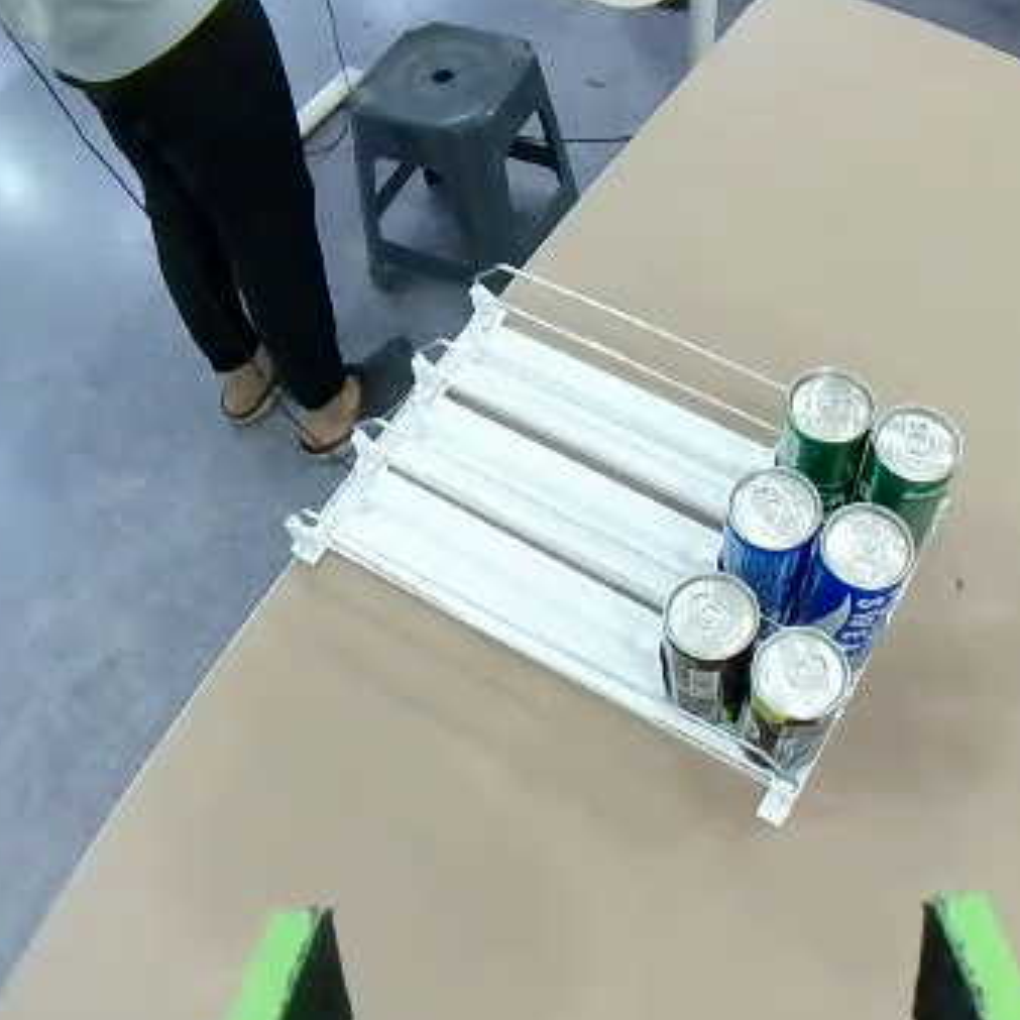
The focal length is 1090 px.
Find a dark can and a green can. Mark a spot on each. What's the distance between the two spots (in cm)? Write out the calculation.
Dark can: pixel (773, 516), depth: about 58.3 cm
Green can: pixel (827, 407), depth: about 61.2 cm
Difference in the image plane: about 7.4 cm
Depth difference = 61.2 - 58.3 = 2.9 cm
Straight-line distance = sqrt(difference in the image plane^2 + depth difference^2) = sqrt(7.4^2 + 2.9^2) = 7.9 cm
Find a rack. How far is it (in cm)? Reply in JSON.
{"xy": [546, 485], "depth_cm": 74.9}
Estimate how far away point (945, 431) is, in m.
0.60
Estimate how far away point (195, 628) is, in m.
1.69
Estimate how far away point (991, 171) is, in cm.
88.0
